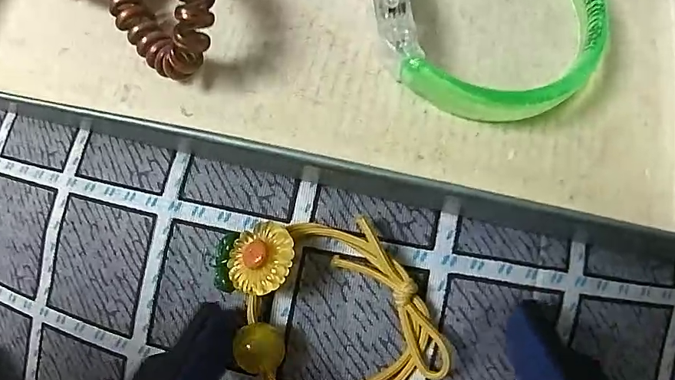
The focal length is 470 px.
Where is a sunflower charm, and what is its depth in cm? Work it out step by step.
Pixel: (261, 256)
Opposite edges: (248, 293), (272, 222)
Apparent size = √((272 - 248)² + (293 - 222)²) = 75 px
Physical size ≈ 1.9 cm
Depth = focal length · physical size / apparent size = 470 · 1.9 / 75 = 11.9 cm
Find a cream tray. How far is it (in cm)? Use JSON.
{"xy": [653, 152], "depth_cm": 12.8}
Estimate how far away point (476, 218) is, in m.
0.122
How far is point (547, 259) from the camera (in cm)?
12.3
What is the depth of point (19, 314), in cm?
12.0
